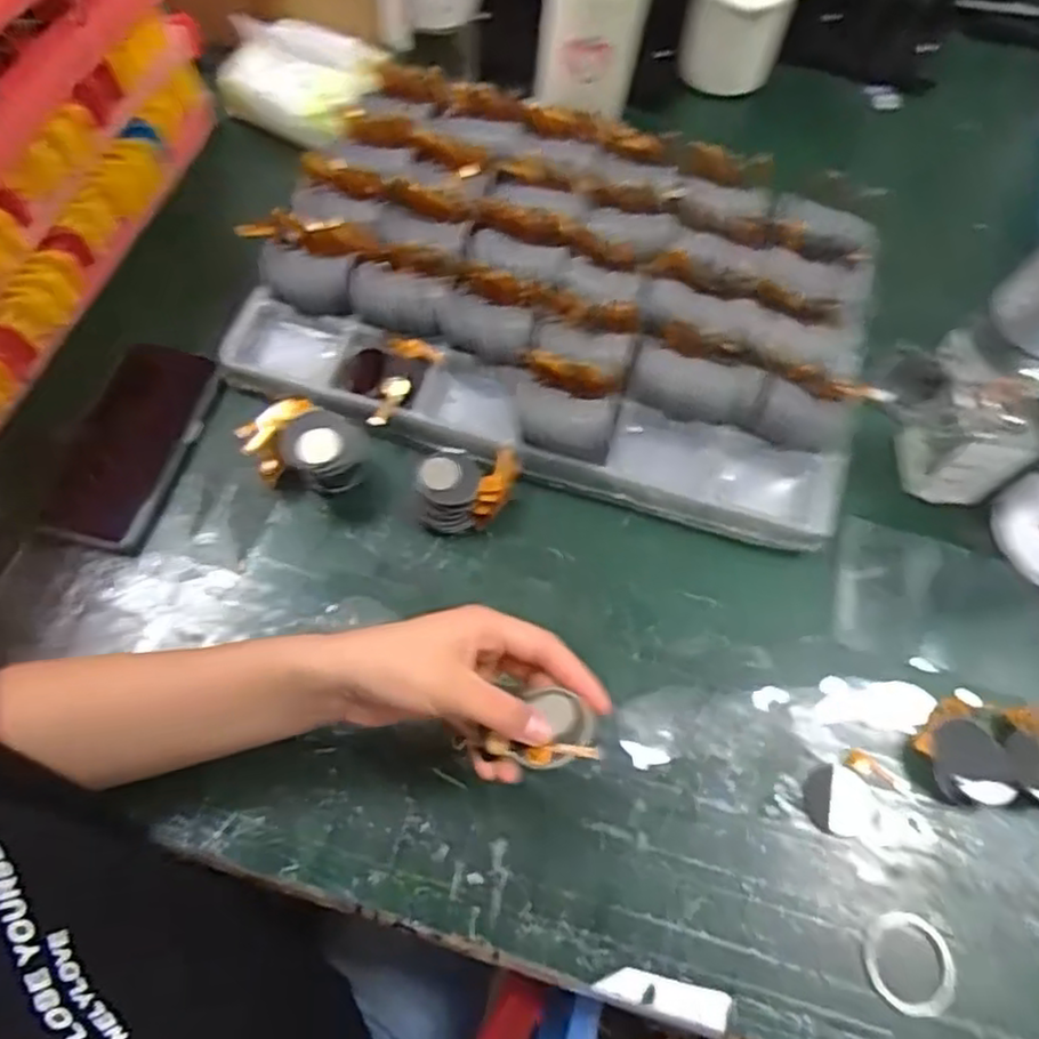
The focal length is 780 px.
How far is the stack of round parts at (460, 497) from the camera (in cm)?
53.7
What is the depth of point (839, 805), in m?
0.483
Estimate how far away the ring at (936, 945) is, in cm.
44.2
